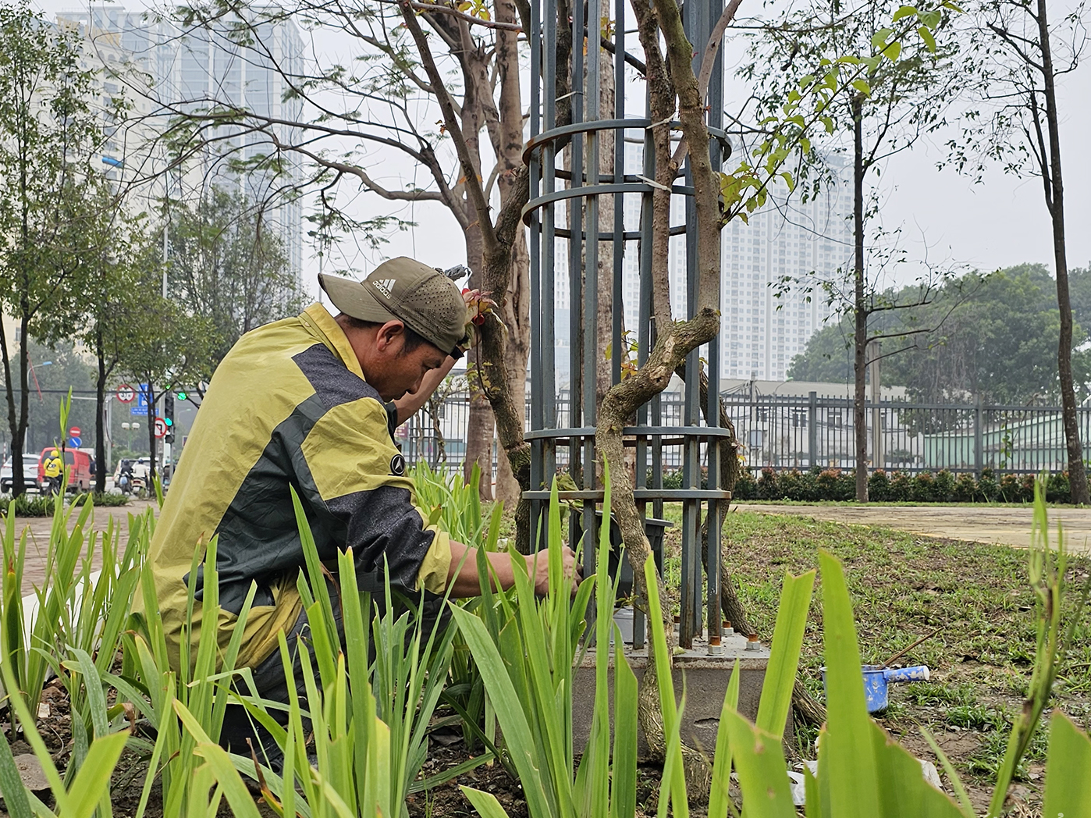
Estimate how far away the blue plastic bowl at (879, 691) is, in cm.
225.4
